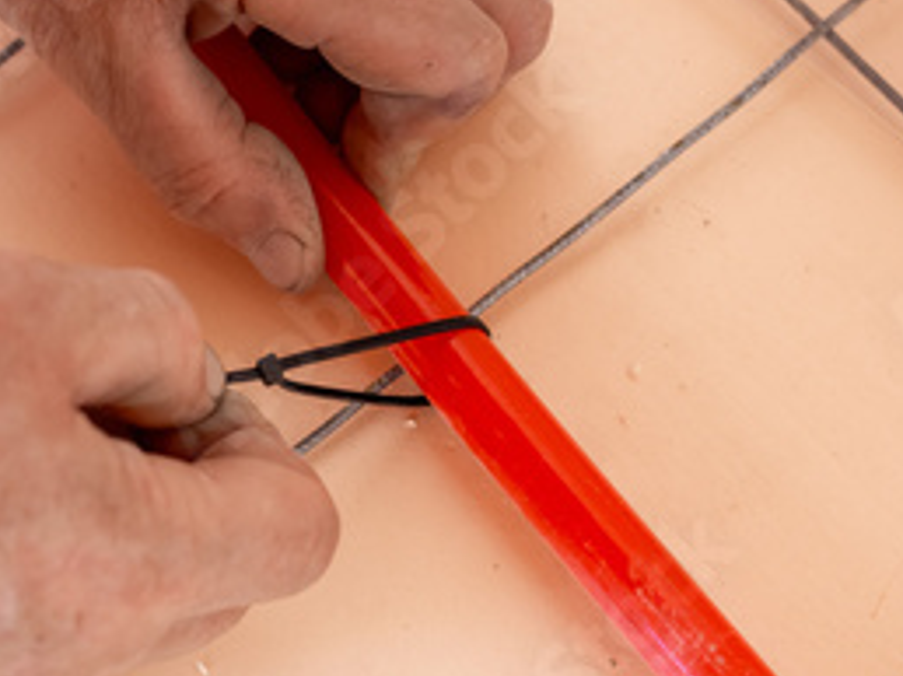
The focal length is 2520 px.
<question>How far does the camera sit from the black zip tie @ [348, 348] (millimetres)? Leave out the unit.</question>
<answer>570</answer>
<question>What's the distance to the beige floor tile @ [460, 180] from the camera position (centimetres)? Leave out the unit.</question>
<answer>60.5</answer>
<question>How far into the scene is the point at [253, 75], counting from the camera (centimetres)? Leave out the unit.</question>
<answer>57.8</answer>
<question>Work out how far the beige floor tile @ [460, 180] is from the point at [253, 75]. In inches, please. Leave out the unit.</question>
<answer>2.3</answer>
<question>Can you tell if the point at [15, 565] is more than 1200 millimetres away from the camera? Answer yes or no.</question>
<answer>no</answer>
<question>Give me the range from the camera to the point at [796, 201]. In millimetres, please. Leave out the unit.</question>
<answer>605</answer>
